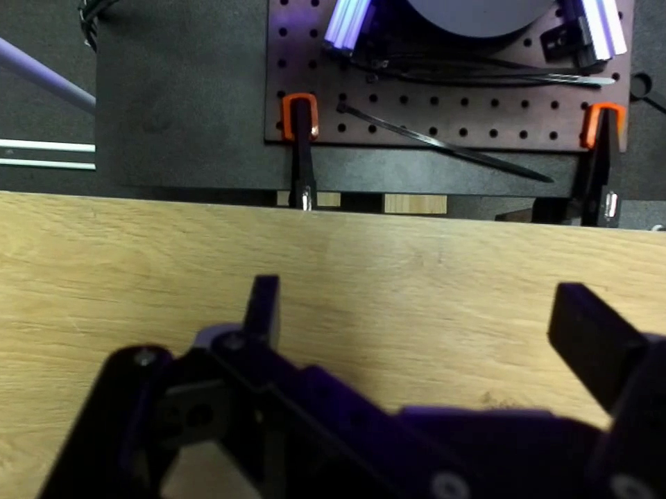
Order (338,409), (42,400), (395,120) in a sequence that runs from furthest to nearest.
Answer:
(395,120), (42,400), (338,409)

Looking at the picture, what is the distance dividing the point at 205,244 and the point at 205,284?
0.086 feet

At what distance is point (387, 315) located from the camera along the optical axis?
13.48 inches

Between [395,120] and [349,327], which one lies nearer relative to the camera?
[349,327]

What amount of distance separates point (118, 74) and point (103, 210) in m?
0.180

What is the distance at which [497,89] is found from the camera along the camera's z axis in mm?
450

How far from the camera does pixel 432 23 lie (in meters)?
0.414

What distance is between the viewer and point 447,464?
0.242 ft

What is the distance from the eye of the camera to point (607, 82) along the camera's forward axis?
445 millimetres

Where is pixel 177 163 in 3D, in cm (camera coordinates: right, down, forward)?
(-13.9, -7.6, 44.8)

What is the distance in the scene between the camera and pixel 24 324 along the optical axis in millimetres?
323

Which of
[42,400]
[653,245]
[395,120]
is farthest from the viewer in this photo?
[395,120]

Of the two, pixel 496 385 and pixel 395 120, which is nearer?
pixel 496 385

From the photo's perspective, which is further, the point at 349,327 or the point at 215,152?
the point at 215,152

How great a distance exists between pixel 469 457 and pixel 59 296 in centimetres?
31.4

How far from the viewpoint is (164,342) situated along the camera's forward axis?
0.330 m

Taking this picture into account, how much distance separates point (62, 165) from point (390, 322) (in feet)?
3.401

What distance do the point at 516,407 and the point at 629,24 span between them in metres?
0.340

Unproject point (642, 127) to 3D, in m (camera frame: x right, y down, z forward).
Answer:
(0.271, -0.108, 0.462)

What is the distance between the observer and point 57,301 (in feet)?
1.066

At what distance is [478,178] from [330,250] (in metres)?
0.187

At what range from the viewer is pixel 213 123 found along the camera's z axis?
1.471 ft

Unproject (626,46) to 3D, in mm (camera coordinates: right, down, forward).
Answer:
(249, -174, 447)
